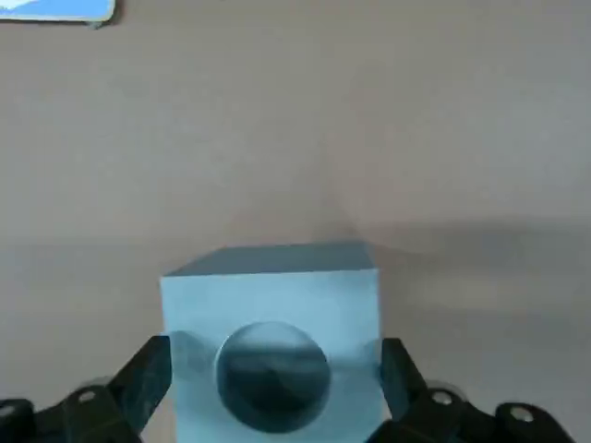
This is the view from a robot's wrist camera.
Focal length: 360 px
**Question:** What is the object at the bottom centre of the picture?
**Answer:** It is a pale blue-grey block with a round hole in its front.

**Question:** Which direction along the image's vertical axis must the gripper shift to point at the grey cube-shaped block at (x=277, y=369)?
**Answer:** down

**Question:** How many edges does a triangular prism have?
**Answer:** A triangular prism has nine edges.

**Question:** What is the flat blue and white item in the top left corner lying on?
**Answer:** It is lying on a plain, pale beige-grey surface.

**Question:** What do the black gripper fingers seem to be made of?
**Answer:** Black plastic

